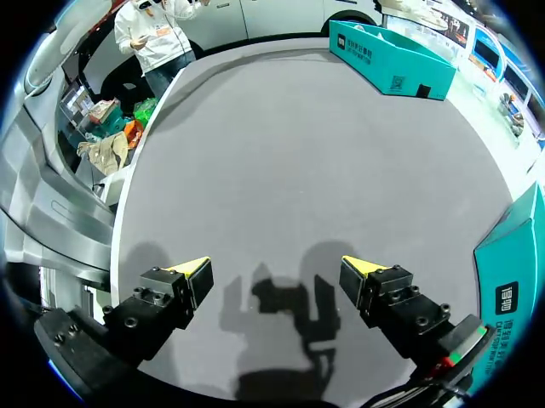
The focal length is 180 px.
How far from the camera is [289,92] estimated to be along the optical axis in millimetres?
363

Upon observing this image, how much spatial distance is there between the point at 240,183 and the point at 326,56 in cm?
56.8

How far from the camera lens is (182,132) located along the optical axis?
0.348m

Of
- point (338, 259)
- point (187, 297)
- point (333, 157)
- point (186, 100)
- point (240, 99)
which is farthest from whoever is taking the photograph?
point (186, 100)

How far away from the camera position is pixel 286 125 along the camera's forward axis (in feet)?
1.009

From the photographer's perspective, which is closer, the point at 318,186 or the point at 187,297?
the point at 187,297

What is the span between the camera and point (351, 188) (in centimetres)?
23.5

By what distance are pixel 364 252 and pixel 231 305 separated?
172 millimetres

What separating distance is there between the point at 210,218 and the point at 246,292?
0.113 m

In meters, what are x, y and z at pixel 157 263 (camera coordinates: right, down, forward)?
(-0.177, 0.101, 0.214)

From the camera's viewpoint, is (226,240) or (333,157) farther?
(333,157)

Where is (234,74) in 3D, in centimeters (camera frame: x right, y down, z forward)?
(-13.0, -37.9, 46.1)

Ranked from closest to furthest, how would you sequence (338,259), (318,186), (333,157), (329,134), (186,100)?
(338,259)
(318,186)
(333,157)
(329,134)
(186,100)

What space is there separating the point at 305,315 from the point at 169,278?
6.46 inches

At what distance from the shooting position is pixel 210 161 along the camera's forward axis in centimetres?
28.9

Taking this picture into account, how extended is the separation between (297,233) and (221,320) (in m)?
0.146

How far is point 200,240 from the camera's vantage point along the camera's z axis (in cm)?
22.5

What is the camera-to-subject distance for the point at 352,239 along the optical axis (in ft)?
0.664

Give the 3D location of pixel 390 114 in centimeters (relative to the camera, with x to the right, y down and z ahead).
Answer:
(24.5, -17.5, 30.2)

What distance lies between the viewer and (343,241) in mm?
203

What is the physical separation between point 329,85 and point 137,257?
0.539 m

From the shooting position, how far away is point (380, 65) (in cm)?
30.0
